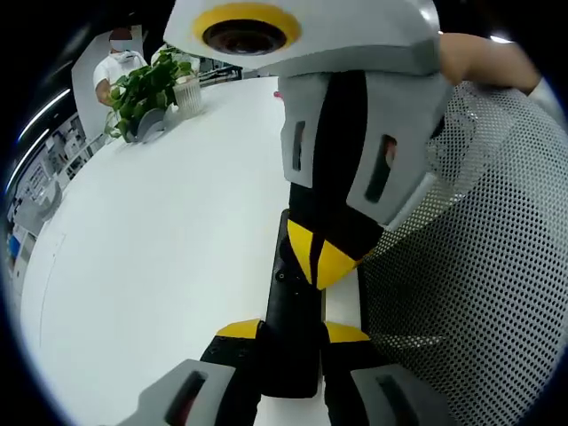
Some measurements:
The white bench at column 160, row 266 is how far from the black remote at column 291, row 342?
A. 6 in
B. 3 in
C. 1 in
A

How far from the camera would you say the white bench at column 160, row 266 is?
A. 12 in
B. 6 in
B

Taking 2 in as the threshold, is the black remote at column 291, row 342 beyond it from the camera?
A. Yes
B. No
A

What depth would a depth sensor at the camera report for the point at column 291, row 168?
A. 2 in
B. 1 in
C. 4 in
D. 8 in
C

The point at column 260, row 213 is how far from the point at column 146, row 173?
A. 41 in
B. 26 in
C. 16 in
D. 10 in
D

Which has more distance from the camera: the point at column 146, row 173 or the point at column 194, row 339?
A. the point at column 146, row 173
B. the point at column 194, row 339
A

